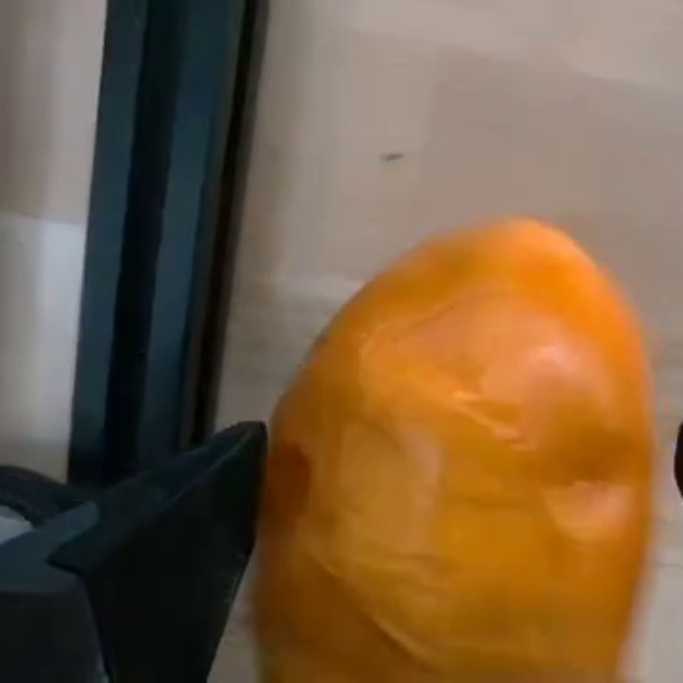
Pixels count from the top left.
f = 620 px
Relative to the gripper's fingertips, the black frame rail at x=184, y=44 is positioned 0.051 m left, 0.068 m up and 0.019 m forward.
